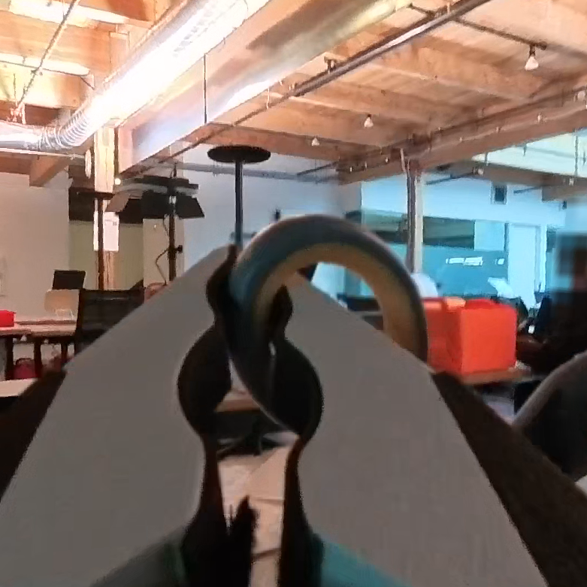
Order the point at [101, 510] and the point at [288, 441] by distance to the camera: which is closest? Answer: The point at [101, 510], it seems.
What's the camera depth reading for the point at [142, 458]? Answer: About 7.8 cm from the camera.
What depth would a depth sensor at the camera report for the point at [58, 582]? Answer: 6.2 cm.
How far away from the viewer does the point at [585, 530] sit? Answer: Approximately 7.3 cm.
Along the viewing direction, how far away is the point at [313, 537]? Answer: Maybe 7.0 cm.
